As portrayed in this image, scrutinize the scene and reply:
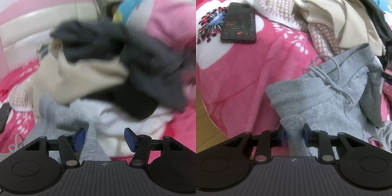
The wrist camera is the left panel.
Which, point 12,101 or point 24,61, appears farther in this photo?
point 24,61

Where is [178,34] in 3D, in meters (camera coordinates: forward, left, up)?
(0.215, -0.219, 0.183)

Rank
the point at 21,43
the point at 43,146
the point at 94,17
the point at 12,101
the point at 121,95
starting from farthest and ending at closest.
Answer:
the point at 94,17 → the point at 21,43 → the point at 12,101 → the point at 121,95 → the point at 43,146

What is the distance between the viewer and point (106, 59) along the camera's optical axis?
17.8cm

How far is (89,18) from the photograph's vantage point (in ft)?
2.76

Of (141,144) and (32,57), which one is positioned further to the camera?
(32,57)

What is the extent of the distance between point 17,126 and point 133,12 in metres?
0.57

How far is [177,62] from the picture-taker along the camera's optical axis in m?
0.17

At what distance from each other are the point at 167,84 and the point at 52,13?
95.1cm

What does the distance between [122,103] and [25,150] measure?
0.14 m

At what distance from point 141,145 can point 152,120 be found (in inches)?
5.27

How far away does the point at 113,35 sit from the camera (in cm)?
16.8

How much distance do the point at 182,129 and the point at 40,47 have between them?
94.8cm

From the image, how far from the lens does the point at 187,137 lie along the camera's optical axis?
0.21 m

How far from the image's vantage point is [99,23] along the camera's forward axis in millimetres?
175

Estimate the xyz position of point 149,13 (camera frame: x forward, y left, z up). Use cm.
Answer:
(26.1, -15.9, 27.8)

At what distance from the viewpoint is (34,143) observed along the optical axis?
7.2 centimetres

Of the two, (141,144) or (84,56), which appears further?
(84,56)

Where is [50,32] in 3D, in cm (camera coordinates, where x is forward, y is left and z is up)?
(73.2, 38.7, 52.8)

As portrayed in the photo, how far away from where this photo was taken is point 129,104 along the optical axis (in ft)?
0.54

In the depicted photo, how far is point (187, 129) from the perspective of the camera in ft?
0.75

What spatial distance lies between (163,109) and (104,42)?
156mm

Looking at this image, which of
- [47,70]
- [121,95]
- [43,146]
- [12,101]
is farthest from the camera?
[12,101]
